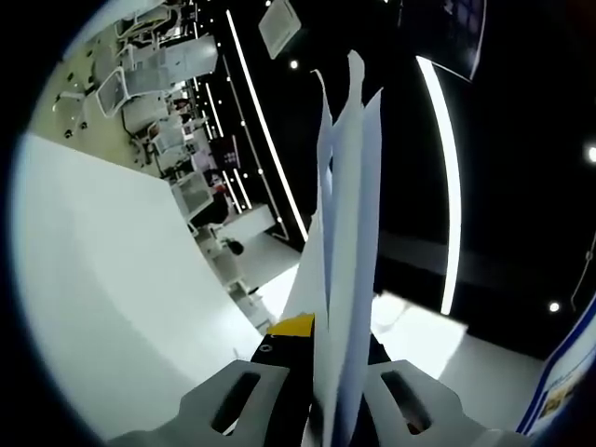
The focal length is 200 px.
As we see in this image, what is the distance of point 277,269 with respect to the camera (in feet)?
17.010

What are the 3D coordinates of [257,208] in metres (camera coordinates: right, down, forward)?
(-1.827, -0.496, 5.859)

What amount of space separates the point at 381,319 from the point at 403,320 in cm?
37.5

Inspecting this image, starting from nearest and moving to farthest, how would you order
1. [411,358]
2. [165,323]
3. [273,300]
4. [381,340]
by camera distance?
[165,323]
[411,358]
[381,340]
[273,300]

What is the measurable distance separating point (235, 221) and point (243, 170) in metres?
1.928

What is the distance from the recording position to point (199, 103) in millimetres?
5990

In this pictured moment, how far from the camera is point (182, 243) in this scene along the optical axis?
0.514 meters

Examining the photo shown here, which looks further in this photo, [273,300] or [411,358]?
[273,300]

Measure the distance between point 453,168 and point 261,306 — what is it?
357.9 cm

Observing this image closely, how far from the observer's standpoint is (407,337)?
2.311 meters

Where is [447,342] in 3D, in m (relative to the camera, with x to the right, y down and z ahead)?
(1.825, 1.648, 1.912)

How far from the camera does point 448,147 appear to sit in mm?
1273

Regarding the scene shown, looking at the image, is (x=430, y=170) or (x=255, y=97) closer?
(x=430, y=170)

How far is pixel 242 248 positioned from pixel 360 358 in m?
2.793

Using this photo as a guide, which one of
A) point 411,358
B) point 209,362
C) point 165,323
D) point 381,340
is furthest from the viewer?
point 381,340

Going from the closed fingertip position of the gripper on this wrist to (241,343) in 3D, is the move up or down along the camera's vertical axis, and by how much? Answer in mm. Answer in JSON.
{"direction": "down", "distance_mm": 306}

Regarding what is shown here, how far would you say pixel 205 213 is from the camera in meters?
1.901

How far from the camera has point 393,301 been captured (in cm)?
307.1

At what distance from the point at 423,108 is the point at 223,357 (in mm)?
2401

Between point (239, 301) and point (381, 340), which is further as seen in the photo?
point (239, 301)

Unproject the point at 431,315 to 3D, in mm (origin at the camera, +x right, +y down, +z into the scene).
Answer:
(1819, 1441, 2478)

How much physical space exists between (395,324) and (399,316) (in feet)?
0.601

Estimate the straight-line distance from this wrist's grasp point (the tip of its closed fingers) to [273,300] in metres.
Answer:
4.322

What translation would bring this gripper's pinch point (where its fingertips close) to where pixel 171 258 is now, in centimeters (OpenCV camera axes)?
(-31.3, 2.4, 21.3)

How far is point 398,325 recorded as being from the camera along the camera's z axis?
2584 mm

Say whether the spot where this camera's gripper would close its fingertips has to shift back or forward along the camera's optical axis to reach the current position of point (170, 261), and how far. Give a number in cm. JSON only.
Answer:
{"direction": "forward", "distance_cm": 19.7}

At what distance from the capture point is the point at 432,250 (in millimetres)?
2355
